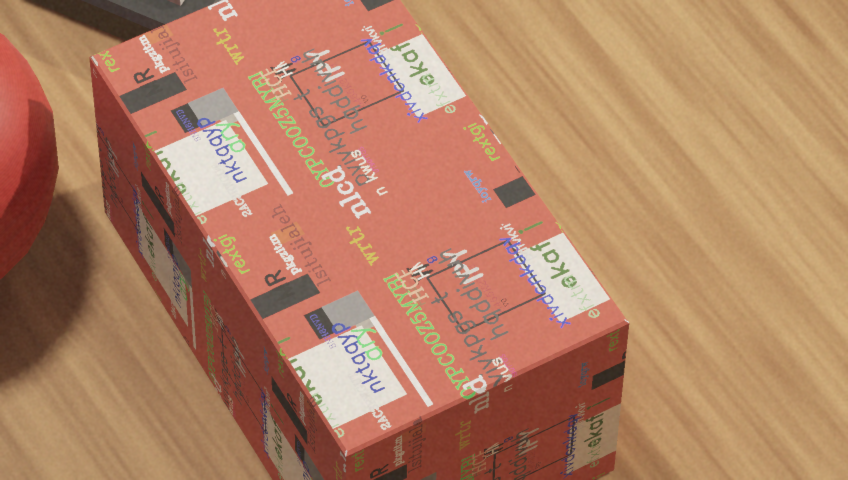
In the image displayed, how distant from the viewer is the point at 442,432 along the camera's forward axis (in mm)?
892

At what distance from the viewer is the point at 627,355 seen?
3.202 feet

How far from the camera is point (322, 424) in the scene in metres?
0.884

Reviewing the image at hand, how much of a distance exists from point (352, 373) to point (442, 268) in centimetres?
3.7

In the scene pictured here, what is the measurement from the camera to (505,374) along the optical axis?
0.890 meters

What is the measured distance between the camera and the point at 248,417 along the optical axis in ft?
3.110

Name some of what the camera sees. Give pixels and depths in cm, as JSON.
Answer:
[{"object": "box", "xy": [355, 249], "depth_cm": 91.0}]

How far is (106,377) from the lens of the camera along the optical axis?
97.0cm

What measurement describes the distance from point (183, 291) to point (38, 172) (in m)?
0.048

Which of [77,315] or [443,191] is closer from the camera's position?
[443,191]

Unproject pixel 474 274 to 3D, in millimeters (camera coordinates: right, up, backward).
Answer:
(12, -8, -906)

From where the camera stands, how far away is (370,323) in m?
0.897

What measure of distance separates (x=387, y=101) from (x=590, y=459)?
0.104 metres

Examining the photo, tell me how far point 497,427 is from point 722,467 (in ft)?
0.260

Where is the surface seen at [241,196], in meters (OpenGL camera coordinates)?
(-0.045, 0.011, -0.918)

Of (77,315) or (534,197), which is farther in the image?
(77,315)

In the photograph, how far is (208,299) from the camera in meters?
0.935
